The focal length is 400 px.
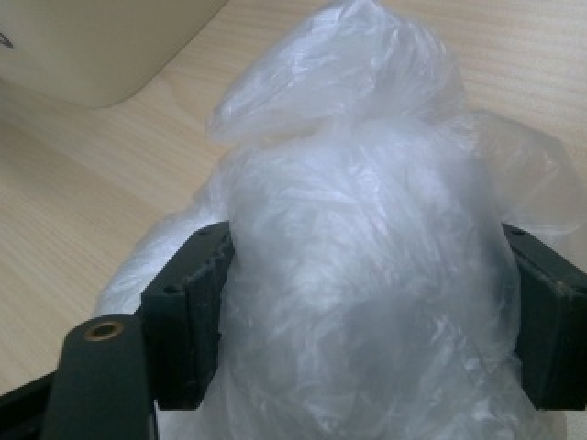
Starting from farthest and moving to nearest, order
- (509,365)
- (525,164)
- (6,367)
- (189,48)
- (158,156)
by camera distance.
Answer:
(189,48) > (158,156) > (6,367) > (525,164) > (509,365)

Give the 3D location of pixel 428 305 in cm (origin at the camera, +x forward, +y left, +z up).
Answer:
(8.0, -2.8, -1.7)

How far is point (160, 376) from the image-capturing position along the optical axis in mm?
72

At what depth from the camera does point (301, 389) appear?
7.7 cm

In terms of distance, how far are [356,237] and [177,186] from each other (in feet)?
0.39

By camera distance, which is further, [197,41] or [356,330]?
[197,41]

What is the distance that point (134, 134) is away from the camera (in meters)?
0.21

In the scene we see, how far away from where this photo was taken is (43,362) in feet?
0.51

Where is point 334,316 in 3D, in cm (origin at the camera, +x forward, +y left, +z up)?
(7.9, -0.8, -1.9)

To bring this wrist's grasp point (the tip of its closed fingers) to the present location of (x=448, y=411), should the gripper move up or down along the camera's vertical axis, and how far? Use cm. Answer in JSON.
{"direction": "down", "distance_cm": 3.0}

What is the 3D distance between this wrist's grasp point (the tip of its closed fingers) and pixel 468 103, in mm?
97

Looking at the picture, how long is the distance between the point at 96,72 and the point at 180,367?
190mm

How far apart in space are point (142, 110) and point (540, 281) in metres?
0.21

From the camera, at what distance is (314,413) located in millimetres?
75

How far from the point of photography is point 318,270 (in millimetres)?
84

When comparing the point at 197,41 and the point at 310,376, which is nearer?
the point at 310,376

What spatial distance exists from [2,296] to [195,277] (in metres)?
0.15

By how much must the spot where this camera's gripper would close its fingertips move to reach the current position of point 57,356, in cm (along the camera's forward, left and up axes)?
(4.2, 10.4, -4.5)

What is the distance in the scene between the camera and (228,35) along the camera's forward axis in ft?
0.78

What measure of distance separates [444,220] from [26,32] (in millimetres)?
207

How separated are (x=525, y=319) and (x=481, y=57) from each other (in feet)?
0.47

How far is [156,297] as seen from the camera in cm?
6.9

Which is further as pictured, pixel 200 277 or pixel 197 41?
pixel 197 41

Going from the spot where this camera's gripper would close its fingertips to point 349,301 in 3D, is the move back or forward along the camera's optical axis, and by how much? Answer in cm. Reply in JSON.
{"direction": "back", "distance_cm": 3.2}

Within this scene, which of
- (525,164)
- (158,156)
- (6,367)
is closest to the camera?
(525,164)

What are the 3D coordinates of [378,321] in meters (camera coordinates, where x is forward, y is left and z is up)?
(0.078, -0.017, -0.020)

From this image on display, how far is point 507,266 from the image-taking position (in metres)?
0.08
